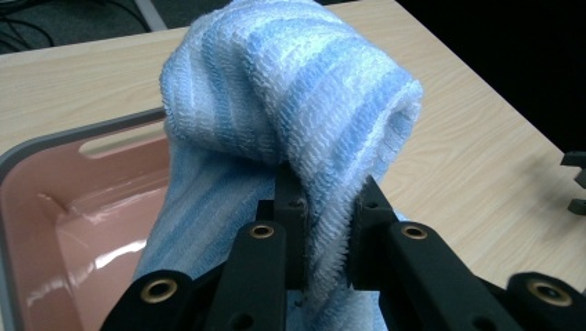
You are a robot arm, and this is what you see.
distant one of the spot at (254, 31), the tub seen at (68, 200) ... the tub seen at (68, 200)
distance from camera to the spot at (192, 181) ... 5.5 in
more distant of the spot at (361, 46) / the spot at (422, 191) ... the spot at (422, 191)
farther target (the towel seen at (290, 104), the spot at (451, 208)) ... the spot at (451, 208)
